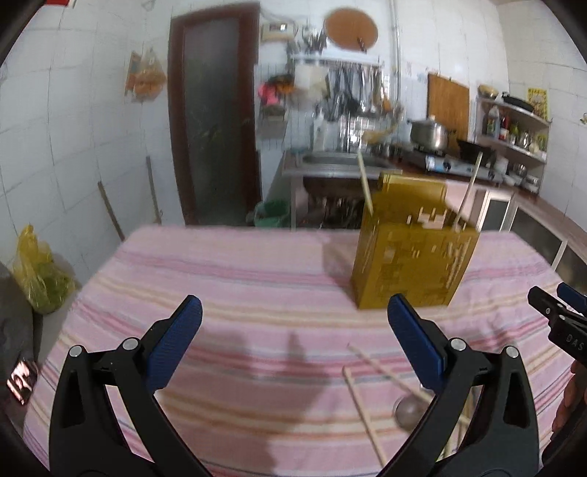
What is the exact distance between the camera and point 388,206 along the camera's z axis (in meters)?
0.285

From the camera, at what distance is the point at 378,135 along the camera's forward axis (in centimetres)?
132.8

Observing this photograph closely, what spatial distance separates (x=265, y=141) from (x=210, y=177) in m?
0.481

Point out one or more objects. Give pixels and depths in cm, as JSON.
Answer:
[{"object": "spoon", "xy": [407, 410], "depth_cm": 15.1}]

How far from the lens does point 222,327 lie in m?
0.251

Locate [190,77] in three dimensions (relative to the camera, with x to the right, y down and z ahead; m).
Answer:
(-0.700, -1.064, 1.157)

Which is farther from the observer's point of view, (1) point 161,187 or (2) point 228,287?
(1) point 161,187

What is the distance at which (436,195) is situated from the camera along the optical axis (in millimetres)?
272

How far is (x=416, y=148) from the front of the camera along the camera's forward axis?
110.8 cm

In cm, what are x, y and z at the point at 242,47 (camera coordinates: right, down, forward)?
(-32.9, -119.8, 106.9)

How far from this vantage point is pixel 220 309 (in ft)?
0.902

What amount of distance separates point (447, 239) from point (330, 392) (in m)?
0.211

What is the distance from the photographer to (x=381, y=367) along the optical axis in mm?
203

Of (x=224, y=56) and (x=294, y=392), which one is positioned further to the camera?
(x=224, y=56)

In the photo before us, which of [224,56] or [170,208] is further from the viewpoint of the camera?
[170,208]

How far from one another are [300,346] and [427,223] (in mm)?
244

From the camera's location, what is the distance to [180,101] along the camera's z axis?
1.231 meters

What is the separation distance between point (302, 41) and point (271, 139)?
0.710 meters
